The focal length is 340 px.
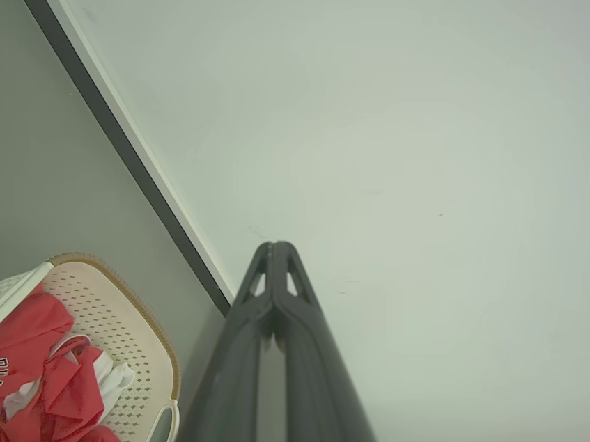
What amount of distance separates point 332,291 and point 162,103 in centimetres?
51.0

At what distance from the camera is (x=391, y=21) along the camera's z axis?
522 millimetres

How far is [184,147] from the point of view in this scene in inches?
24.96

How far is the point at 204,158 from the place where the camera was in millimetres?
644

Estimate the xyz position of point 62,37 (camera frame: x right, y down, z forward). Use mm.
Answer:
(-393, -313, 547)

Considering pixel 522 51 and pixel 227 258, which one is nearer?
pixel 522 51

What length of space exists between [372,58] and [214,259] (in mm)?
504

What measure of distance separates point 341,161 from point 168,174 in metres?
0.337

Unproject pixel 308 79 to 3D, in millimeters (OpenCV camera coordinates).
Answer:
(21, -231, 568)

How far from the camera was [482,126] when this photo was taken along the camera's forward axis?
56.2cm

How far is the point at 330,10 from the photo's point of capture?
520 millimetres

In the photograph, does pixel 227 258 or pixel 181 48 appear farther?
pixel 227 258

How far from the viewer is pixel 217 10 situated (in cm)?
52.3

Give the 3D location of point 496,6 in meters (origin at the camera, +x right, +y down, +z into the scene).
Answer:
(0.281, -0.301, 0.494)

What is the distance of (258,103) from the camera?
0.589 meters

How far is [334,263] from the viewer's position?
73.0 cm

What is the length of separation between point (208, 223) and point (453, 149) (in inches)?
19.06

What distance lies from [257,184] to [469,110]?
37.9 centimetres

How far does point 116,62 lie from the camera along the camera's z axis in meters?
0.563

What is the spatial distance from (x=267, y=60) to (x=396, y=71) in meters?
0.206
